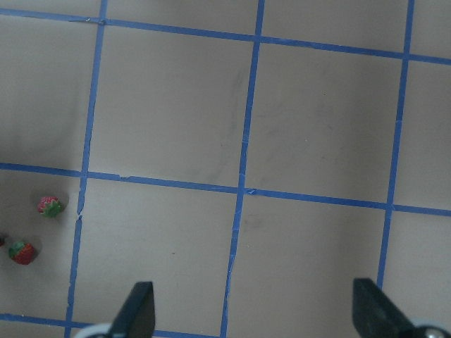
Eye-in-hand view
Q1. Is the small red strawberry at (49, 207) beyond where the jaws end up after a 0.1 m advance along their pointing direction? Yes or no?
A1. Yes

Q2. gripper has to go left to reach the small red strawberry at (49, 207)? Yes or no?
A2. Yes

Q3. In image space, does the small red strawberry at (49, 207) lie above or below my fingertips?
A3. Above

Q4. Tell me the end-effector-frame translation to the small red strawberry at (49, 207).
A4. Left 0.273 m, down 0.029 m and forward 0.311 m

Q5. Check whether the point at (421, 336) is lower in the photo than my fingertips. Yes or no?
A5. Yes

